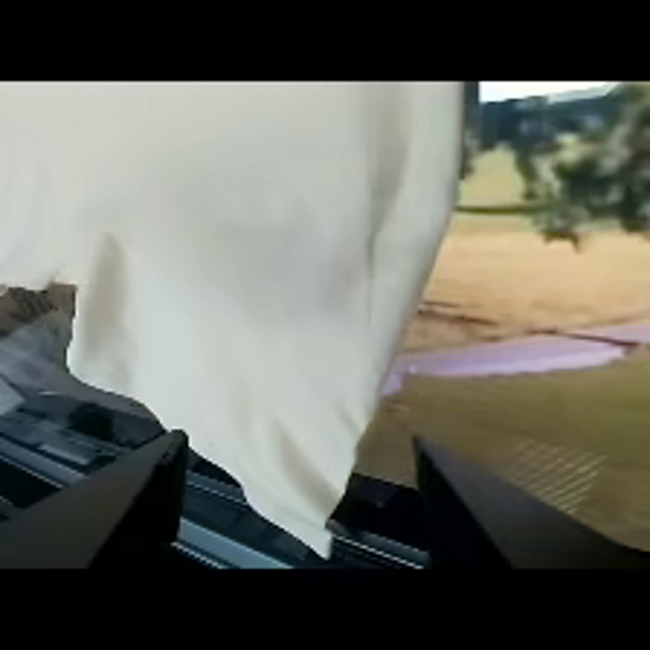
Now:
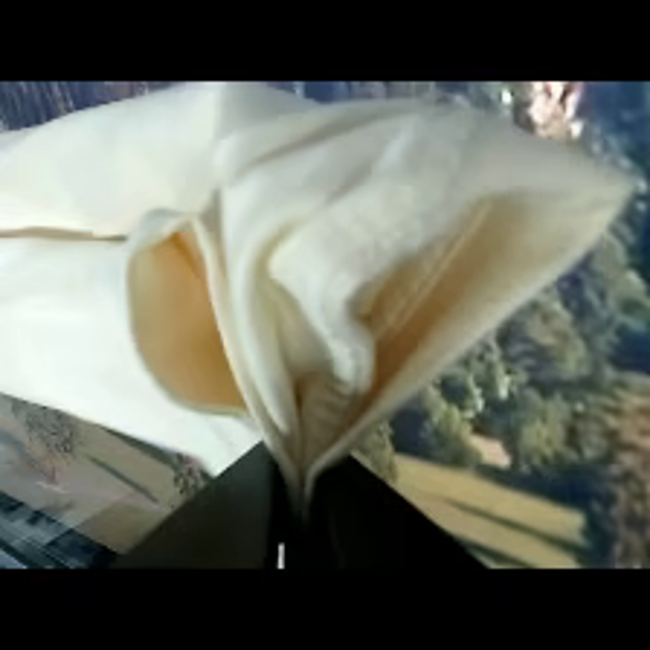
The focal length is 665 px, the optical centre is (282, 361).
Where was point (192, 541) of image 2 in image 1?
on the gripper
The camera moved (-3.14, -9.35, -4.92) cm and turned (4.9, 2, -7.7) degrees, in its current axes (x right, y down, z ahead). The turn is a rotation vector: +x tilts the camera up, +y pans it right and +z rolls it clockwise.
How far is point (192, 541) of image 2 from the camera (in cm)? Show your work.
Match in image 1: it moves with the camera, so can't triangulate
Depth by eye ~ 10.6 cm
